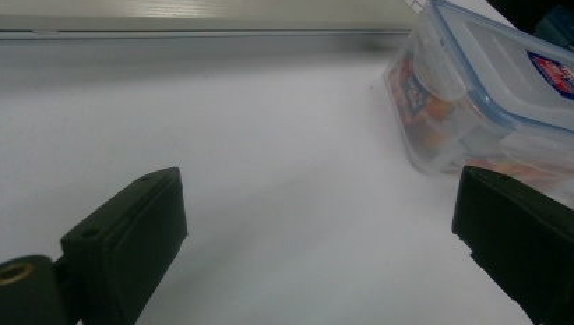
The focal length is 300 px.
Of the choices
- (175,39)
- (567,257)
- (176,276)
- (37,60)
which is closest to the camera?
(567,257)

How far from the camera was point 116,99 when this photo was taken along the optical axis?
16.1cm

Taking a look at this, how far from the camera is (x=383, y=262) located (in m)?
0.164

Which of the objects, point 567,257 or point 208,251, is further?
point 208,251

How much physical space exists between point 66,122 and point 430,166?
0.217 metres

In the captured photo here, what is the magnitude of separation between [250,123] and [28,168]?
107 millimetres

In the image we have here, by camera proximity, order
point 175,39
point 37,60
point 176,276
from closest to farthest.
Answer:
point 176,276, point 37,60, point 175,39

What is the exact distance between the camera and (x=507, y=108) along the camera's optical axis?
167mm

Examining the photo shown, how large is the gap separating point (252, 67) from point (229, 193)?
0.324 feet

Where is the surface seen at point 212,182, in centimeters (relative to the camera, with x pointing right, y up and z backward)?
(-3.8, -1.0, -15.5)

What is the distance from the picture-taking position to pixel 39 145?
0.135 m

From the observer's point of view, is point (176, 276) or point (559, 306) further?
point (176, 276)

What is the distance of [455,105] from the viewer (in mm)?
181

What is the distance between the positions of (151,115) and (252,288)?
0.104 meters

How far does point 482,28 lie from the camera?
22.0 cm

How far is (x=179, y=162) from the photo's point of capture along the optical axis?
0.154 meters

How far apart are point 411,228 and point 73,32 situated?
225mm

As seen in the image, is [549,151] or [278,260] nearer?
[278,260]

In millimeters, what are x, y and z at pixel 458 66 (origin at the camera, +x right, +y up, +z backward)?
(104, 59, -182)

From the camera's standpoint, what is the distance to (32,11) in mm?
159

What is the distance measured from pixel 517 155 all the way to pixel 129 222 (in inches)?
8.34

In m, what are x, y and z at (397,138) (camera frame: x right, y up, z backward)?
(0.082, 0.018, -0.225)

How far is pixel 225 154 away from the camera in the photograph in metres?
0.166
